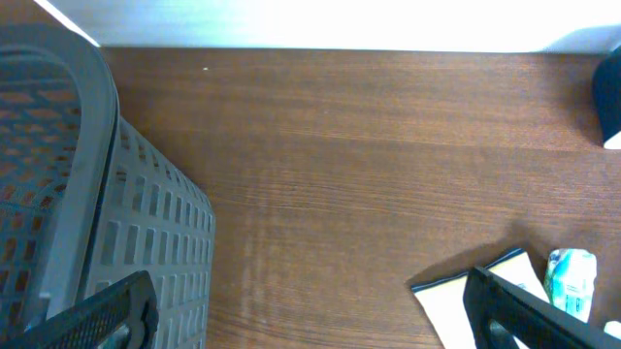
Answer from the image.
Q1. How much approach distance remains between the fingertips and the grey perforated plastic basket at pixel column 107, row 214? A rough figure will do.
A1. I'd say 9 cm.

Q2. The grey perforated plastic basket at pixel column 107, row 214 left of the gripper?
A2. Yes

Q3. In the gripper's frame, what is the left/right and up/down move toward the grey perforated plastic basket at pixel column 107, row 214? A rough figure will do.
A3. You'd move 12 cm to the left and 3 cm down.

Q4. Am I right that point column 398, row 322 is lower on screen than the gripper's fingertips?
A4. Yes.

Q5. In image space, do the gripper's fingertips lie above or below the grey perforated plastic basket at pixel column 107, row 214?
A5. The gripper's fingertips appear below the grey perforated plastic basket at pixel column 107, row 214 in the frame.

